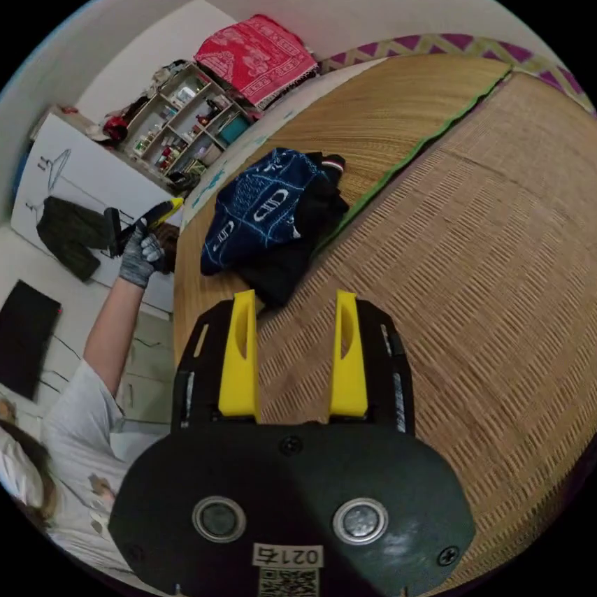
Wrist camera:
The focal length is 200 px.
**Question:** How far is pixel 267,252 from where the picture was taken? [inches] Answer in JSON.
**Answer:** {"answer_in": 12.8}

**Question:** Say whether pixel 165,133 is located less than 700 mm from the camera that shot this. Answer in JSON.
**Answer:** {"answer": false}

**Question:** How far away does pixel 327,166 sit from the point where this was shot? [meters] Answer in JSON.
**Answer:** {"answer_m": 0.339}

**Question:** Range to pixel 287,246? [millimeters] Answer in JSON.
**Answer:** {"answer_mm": 316}

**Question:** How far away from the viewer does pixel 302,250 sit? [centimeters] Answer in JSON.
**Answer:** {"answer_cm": 31.2}

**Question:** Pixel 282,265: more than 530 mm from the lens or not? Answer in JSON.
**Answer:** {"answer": false}

